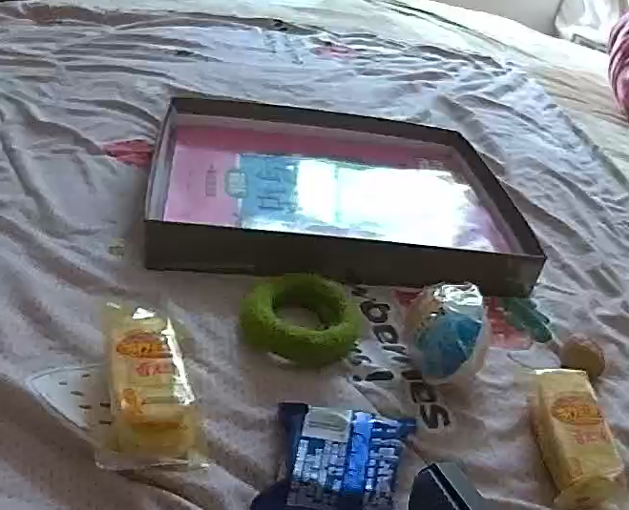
The camera is separated from the small tan ball @ (583, 354) by 358 mm.
Of the two, the blue snack pack @ (337, 467) and the spot at pixel (333, 137), the farther is the spot at pixel (333, 137).
The straight-line distance between the shallow dark box @ (521, 268) and the small tan ball @ (583, 354) is 90 mm.
The distance from the camera to the wrapped blue-and-white ball @ (446, 330) is 307 mm.
The depth offset of the spot at pixel (161, 98) relative to the spot at pixel (206, 357) is 286 mm.
The distance between the lens and the shallow dark box @ (521, 268) is 427 mm.
The image puts the spot at pixel (86, 164) at a depth of 471 mm.
